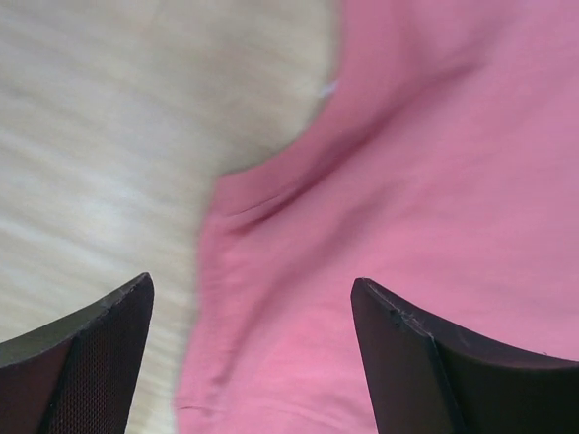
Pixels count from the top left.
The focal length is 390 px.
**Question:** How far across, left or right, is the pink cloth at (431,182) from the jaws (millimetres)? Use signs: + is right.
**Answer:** 103

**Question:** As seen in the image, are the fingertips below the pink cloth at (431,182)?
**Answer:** yes

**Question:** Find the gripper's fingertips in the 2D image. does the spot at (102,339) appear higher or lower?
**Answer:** lower

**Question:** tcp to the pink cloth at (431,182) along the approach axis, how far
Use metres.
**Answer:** 0.09

